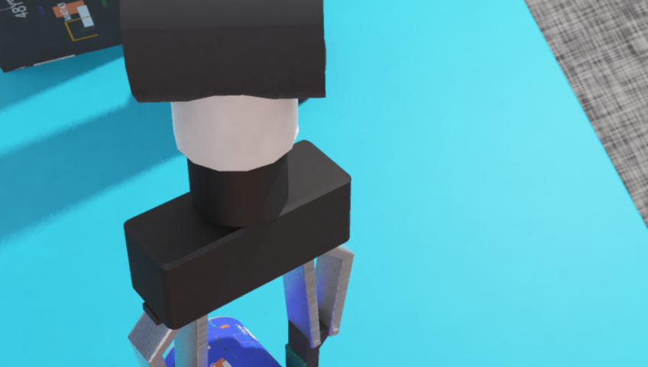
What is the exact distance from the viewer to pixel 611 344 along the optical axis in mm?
1078

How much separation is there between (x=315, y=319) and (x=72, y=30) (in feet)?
1.862

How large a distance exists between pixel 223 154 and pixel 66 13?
2.025 ft

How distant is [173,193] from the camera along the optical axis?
3.732 ft

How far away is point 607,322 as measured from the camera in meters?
1.086

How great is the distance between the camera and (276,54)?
0.505m

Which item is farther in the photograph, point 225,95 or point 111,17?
point 111,17

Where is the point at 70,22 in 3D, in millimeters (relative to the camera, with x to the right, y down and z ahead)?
(-247, -157, 1134)

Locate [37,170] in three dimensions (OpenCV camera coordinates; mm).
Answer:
(-283, -13, 1148)

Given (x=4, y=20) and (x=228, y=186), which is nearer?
(x=228, y=186)

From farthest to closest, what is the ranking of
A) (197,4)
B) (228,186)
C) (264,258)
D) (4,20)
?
(4,20) > (264,258) > (228,186) > (197,4)

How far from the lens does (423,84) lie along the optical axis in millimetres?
1178

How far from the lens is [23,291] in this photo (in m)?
1.103

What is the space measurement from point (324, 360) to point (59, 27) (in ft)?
1.358

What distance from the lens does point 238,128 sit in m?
0.543

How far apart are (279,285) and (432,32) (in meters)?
0.312

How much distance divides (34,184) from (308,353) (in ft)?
1.712

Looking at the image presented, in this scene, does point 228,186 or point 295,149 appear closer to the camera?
point 228,186

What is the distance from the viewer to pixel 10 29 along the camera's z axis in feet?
3.664

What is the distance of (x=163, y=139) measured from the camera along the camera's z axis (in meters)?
1.159

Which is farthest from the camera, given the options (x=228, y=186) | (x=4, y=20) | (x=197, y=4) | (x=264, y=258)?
(x=4, y=20)

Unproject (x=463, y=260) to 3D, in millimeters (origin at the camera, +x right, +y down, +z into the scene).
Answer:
(133, 73, 1109)

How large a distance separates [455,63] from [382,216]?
184mm
